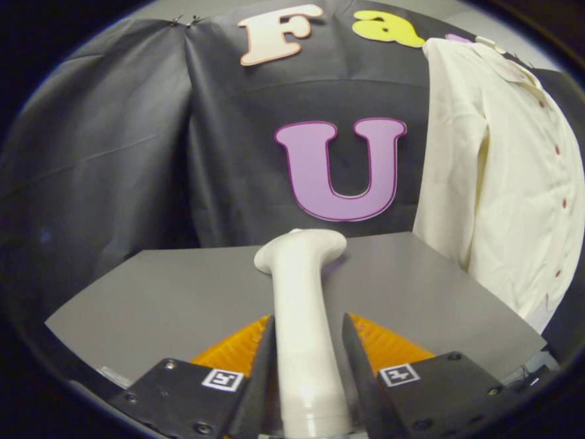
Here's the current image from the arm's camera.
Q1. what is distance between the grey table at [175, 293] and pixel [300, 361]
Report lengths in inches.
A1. 7.5in

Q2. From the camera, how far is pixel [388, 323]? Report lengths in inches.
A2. 5.3in

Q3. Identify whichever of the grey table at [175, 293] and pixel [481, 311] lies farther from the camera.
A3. The grey table at [175, 293]

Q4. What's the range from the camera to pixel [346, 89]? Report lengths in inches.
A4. 17.5in

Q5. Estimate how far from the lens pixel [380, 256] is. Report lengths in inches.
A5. 10.2in

